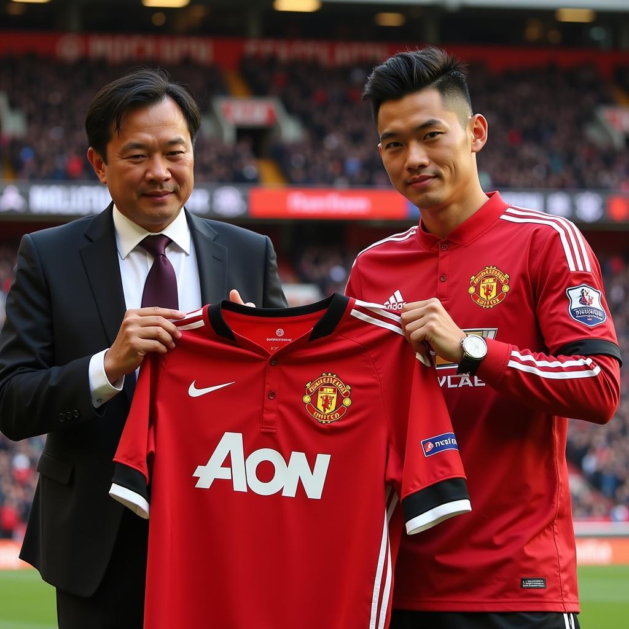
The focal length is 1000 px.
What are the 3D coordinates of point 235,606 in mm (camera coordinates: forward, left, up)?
(2998, 236, -874)

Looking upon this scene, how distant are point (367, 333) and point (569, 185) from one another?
69.4ft

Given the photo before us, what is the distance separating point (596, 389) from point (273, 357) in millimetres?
972

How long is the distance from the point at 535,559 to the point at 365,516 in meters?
0.51

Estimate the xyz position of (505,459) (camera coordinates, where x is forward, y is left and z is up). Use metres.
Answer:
(2.96, -0.57, -0.43)

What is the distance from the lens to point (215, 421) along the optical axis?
3.11 metres

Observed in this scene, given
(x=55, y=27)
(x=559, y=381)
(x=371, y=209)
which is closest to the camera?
(x=559, y=381)

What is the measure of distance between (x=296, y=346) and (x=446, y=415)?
52 centimetres

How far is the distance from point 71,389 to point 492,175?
68.5ft

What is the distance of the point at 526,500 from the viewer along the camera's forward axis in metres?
2.94

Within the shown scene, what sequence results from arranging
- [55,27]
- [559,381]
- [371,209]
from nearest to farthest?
1. [559,381]
2. [371,209]
3. [55,27]

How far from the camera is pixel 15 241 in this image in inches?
854

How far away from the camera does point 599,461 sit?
1741 centimetres

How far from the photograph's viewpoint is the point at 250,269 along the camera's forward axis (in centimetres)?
358

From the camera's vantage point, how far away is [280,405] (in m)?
3.08

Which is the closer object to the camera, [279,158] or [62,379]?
[62,379]

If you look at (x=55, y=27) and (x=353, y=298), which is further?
(x=55, y=27)

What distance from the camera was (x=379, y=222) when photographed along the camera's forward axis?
23281mm

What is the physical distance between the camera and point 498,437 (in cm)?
298

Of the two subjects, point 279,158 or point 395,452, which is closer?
point 395,452

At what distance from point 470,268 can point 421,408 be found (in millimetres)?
506

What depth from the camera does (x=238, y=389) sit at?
313cm

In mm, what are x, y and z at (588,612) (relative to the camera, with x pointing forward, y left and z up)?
(10250, -2799, -3044)
